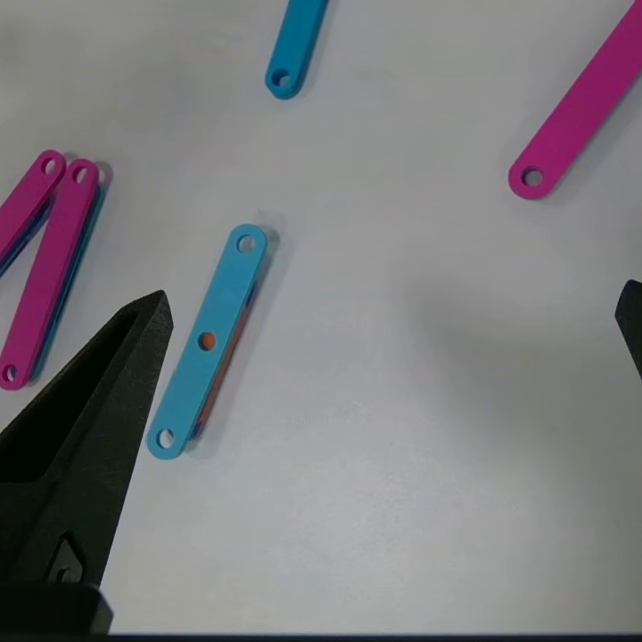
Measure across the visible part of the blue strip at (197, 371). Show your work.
Real size ≈ 11.8 cm
Edge pixels: (162, 458), (258, 227)
Size in the image = sqrt((258 - 162)^2 + (458 - 227)^2) = 250 px
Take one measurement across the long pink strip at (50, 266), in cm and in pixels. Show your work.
Real size ≈ 12.8 cm
Edge pixels: (9, 389), (87, 160)
Size in the image = sqrt((87 - 9)^2 + (389 - 160)^2) = 242 px
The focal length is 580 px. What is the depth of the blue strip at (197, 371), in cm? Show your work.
Depth = focal length * real size / size in the image = 580 * 11.8 / 250 = 27.4 cm
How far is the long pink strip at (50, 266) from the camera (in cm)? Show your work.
Depth = focal length * real size / size in the image = 580 * 12.8 / 242 = 30.7 cm
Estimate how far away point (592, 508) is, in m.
0.235
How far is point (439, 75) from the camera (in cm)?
27.8
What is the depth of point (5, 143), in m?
0.340
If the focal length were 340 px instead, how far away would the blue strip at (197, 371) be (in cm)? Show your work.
Depth = focal length * real size / size in the image = 340 * 11.8 / 250 = 16.0 cm
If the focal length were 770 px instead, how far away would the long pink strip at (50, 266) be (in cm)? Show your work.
Depth = focal length * real size / size in the image = 770 * 12.8 / 242 = 40.7 cm
